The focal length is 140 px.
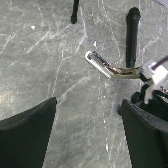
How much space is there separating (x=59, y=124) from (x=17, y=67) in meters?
0.159

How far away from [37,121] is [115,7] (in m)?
0.524

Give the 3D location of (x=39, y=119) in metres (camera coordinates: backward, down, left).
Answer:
(-0.107, 0.027, 0.034)

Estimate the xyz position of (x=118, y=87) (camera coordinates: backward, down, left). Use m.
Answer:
(-0.429, 0.013, -0.111)

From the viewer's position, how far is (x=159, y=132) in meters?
0.061

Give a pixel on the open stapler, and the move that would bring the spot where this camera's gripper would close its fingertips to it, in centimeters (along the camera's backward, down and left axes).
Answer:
(103, 68), offset (-24.2, -6.3, -5.1)

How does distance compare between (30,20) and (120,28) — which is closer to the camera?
(30,20)

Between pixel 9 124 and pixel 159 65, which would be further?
pixel 159 65

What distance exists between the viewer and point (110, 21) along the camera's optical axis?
0.470 meters

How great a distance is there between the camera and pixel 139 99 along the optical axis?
0.902 ft

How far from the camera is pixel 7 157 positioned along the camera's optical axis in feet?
0.238

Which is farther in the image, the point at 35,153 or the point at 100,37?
the point at 100,37

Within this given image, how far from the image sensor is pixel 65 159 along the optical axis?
0.313 metres

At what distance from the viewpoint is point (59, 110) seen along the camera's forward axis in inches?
12.99

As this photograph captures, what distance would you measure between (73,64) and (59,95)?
9.4 centimetres

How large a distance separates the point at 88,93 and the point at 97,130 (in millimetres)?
103

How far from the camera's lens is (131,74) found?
1.156ft

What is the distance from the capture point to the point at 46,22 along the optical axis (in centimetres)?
35.9
